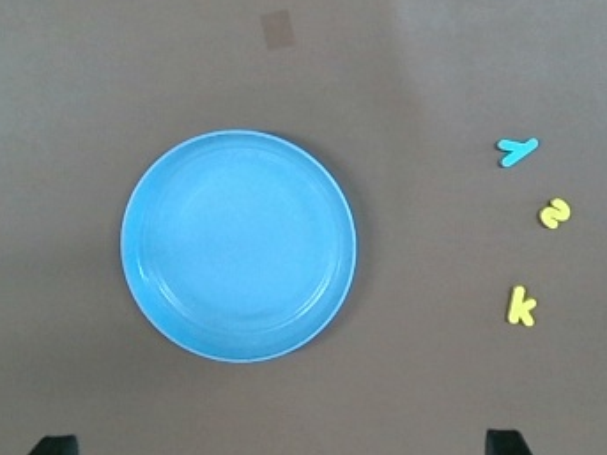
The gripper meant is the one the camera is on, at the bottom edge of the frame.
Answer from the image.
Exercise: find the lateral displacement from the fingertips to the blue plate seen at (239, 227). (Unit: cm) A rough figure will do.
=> left by 7 centimeters
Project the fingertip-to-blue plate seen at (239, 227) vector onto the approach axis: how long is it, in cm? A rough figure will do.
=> 43 centimeters
